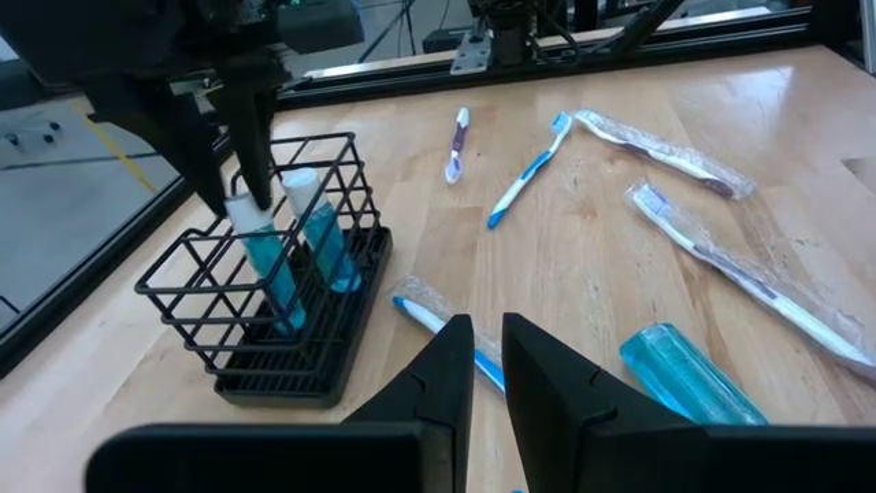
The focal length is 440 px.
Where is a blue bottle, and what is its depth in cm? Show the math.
Position in the image: (303, 178)
Opposite edges: (296, 169), (349, 291)
Span in pixels = √((349 - 296)² + (291 - 169)²) = 133 px
Actual span ≈ 8.6 cm
Depth = focal length × actual span / span in pixels = 440 × 8.6 / 133 = 28.5 cm
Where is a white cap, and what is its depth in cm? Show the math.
Position in the image: (248, 217)
Opposite edges: (243, 195), (254, 230)
Span in pixels = √((254 - 243)² + (230 - 195)²) = 37 px
Actual span ≈ 2.1 cm
Depth = focal length × actual span / span in pixels = 440 × 2.1 / 37 = 25.0 cm
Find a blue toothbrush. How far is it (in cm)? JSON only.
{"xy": [561, 125], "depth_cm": 46.0}
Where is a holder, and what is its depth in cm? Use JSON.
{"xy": [275, 369], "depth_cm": 26.9}
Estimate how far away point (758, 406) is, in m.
0.215
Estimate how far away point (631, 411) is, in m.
0.060
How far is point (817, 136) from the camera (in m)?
0.375
